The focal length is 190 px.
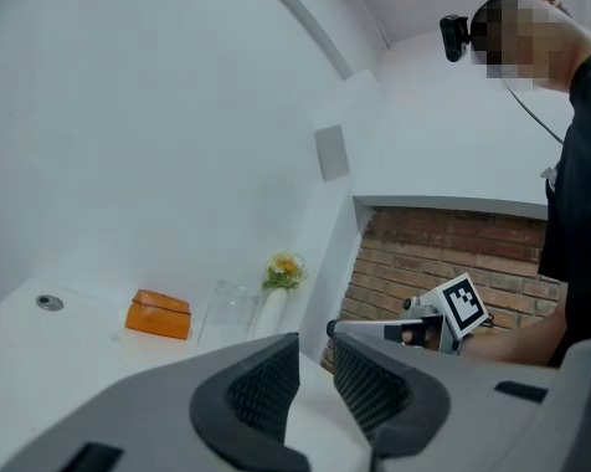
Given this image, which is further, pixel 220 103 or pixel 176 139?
pixel 220 103

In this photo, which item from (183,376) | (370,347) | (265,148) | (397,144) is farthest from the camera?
(397,144)

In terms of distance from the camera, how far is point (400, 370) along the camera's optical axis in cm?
5.9

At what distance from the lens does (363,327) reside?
163 millimetres

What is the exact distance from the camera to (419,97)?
2.391 feet

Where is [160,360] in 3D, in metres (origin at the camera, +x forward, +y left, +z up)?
(0.291, 0.276, -0.242)

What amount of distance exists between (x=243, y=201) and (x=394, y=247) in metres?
0.61

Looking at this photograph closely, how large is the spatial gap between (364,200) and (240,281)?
1.992ft

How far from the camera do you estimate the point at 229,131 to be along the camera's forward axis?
559 mm

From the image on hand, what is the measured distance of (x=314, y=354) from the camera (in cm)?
71.7

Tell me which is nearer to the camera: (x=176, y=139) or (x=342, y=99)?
(x=176, y=139)

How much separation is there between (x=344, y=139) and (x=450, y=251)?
1.995 ft

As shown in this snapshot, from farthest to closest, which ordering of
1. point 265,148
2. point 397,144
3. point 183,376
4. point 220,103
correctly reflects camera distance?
point 397,144 > point 265,148 > point 220,103 > point 183,376

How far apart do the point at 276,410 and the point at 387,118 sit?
44.57 inches

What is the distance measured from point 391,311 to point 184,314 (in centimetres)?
68.5

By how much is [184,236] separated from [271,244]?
0.994 feet

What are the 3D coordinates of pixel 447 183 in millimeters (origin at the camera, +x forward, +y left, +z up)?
(516, -518, 192)

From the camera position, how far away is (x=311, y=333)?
69.3 centimetres

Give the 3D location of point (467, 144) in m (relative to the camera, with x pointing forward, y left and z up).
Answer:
(0.497, -0.629, 0.357)

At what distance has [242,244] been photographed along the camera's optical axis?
630 millimetres

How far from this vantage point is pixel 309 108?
763 millimetres

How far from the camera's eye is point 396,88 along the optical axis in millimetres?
862

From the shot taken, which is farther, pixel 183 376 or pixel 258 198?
pixel 258 198
